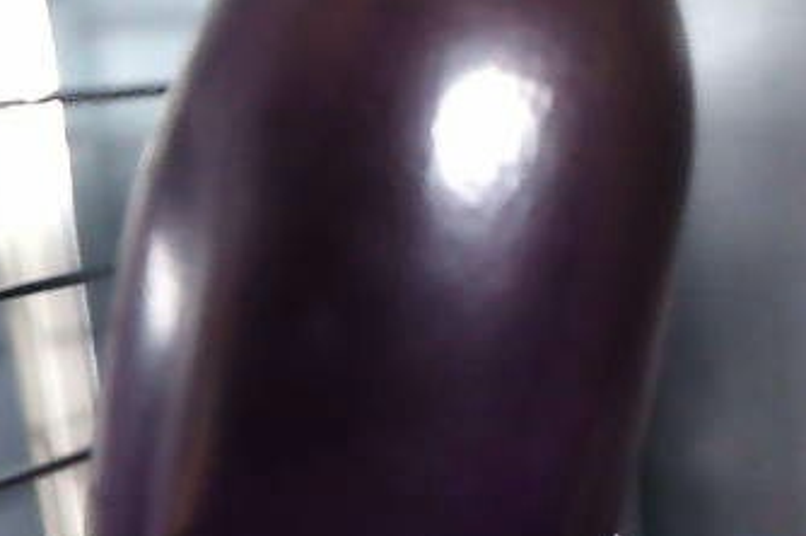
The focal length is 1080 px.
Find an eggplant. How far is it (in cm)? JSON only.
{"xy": [382, 327], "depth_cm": 8.6}
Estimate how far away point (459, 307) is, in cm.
8.6
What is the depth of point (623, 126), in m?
0.087
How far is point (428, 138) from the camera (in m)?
0.083
